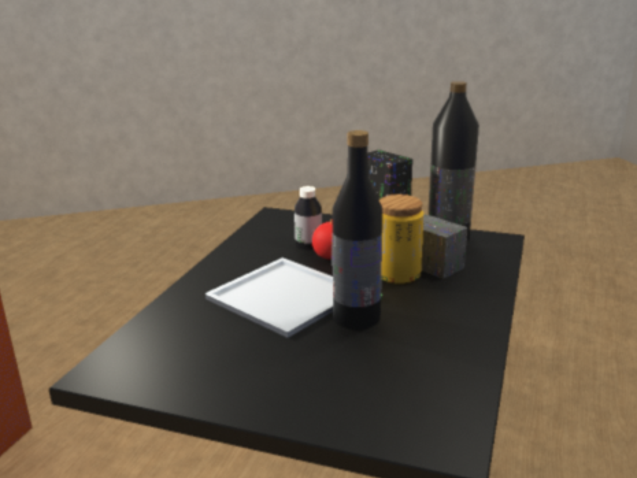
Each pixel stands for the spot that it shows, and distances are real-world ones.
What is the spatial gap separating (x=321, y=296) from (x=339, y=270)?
0.440 ft

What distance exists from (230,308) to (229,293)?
5.5 cm

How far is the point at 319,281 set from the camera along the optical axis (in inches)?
46.16

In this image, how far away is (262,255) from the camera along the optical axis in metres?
1.287

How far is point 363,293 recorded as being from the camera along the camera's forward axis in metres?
1.001

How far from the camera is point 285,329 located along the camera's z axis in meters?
1.009

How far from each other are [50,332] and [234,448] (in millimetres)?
1019

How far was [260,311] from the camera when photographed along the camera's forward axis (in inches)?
42.37

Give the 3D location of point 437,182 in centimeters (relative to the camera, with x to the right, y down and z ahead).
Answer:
(23.2, -10.9, 128.5)

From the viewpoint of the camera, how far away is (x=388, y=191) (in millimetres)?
1287

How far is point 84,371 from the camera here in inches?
36.71

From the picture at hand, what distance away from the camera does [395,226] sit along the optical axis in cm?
111.6

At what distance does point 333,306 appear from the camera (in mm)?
1043

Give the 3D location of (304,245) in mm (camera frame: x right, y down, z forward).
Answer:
(-27, 14, 1305)

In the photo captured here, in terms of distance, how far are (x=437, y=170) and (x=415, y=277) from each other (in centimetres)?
23.7

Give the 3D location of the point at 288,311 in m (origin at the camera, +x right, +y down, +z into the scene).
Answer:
(-0.049, 0.118, 1.074)

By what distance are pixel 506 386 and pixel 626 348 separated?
1.734ft

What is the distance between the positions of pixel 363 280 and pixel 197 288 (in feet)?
1.080
